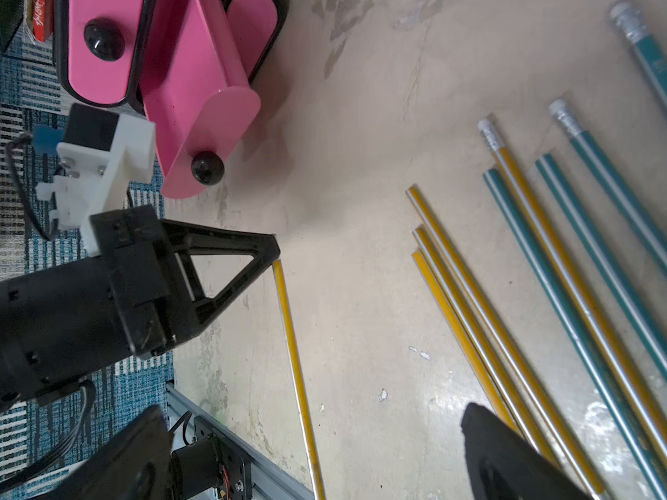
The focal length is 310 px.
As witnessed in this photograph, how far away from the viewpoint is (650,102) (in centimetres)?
13.7

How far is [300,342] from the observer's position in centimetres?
31.8

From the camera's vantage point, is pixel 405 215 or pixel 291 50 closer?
pixel 405 215

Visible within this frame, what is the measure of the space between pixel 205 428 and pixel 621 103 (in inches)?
23.73

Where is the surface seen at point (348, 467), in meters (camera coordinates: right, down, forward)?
(0.012, 0.177, 0.271)

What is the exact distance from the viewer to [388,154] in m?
0.232

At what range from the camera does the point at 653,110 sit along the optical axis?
136 mm

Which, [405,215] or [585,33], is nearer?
[585,33]

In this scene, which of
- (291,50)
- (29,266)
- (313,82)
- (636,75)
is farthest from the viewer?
(29,266)

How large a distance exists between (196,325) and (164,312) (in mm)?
18

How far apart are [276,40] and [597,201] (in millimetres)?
327

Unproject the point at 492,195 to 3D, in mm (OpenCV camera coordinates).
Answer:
(88, -29, 178)

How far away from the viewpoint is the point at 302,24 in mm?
302

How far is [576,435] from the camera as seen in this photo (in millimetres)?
157

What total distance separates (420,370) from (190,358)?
510 mm

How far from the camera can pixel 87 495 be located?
61mm

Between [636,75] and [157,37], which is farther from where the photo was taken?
[157,37]

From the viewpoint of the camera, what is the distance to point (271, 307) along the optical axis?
0.359 metres

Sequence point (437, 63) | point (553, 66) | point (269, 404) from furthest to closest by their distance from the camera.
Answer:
1. point (269, 404)
2. point (437, 63)
3. point (553, 66)

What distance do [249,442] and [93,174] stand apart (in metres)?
0.362

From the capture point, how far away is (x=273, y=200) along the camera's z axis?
34.9 cm

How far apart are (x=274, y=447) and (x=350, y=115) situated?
0.349 m

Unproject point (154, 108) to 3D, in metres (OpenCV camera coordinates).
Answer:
(-0.219, -0.160, 0.363)
